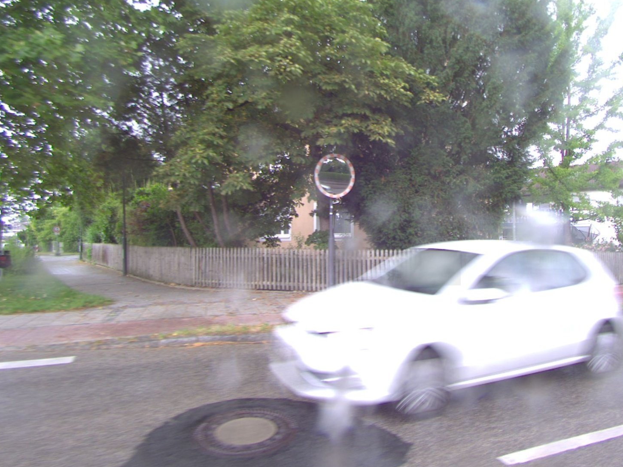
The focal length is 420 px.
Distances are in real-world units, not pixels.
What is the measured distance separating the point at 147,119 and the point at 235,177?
229 cm

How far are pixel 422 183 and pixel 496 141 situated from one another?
1.88 metres

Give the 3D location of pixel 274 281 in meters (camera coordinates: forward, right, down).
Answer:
(10.34, -0.88, 1.12)

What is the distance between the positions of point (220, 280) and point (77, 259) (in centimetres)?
1713

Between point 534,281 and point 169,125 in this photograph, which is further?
point 169,125

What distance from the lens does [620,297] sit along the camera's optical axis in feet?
14.8

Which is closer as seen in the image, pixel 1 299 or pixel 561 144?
pixel 1 299

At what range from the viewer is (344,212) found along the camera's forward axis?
39.3 ft

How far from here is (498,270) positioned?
385cm

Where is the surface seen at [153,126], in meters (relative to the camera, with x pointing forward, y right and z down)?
(9.30, -3.32, -2.17)

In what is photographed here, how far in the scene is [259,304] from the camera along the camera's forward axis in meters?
8.12

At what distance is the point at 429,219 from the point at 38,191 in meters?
13.7

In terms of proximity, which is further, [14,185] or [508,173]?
[14,185]

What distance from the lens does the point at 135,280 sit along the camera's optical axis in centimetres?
1265

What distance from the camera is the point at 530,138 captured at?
10.1 meters

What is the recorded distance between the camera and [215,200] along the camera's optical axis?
1289 cm

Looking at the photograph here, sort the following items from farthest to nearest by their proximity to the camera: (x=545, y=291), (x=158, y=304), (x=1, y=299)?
1. (x=1, y=299)
2. (x=158, y=304)
3. (x=545, y=291)

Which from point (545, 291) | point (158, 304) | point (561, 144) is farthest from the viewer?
point (561, 144)

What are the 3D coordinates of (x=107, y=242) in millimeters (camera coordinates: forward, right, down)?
(18763, -8550, 355)

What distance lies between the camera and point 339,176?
975cm

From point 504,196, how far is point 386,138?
13.5ft

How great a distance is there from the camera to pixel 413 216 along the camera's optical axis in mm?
10070

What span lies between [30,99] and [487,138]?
869cm
